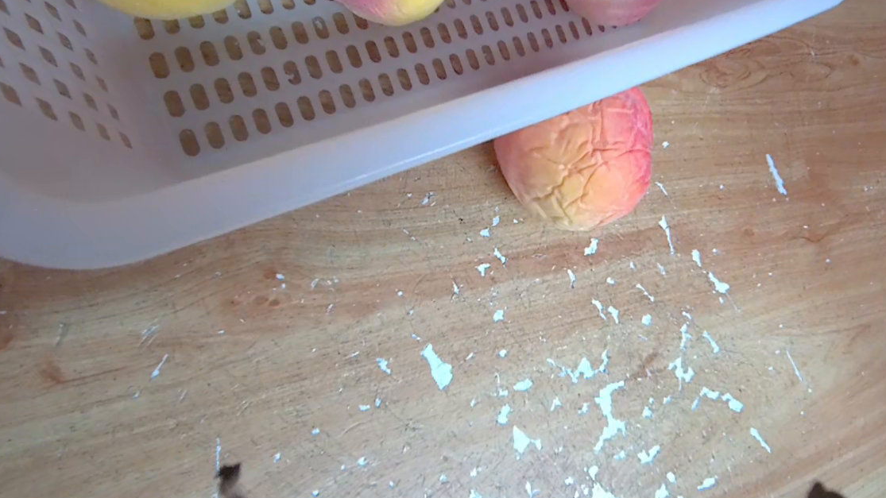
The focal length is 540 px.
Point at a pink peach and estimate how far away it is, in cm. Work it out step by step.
Location: (573, 162)
Edge pixels: (514, 195), (651, 144)
Size in pixels = √((651 − 514)² + (195 − 144)²) = 146 px
True size ≈ 6.3 cm
Depth = focal length × true size / size in pixels = 540 × 6.3 / 146 = 23.3 cm
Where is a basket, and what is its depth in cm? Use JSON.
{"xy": [85, 135], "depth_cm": 16.2}
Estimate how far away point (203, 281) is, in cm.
21.5
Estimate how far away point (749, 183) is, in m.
0.35
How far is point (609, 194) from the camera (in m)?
0.23
